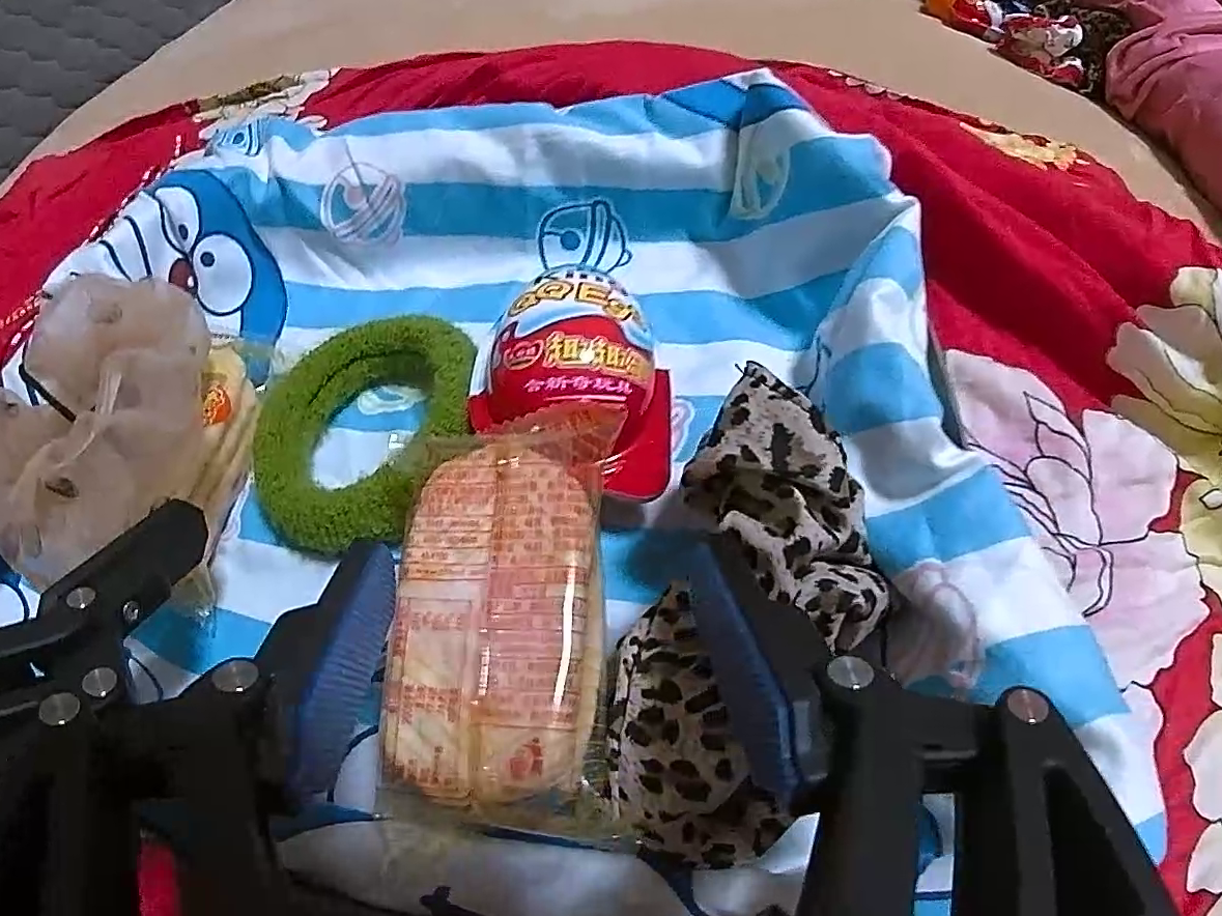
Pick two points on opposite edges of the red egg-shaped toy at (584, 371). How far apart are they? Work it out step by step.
Physical span ≈ 5.1 cm
Edges: (494, 329), (670, 412)
Apparent span = sqrt((670 - 494)^2 + (412 - 329)^2) = 195 px
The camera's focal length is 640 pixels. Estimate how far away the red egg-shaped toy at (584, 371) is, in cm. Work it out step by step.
Depth = focal length * physical span / apparent span = 640 * 5.1 / 195 = 16.7 cm
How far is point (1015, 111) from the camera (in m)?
0.331
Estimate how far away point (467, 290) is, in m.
0.235
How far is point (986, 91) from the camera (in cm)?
35.0
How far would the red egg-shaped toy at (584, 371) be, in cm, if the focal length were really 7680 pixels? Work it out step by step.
Depth = focal length * physical span / apparent span = 7680 * 5.1 / 195 = 200.9 cm
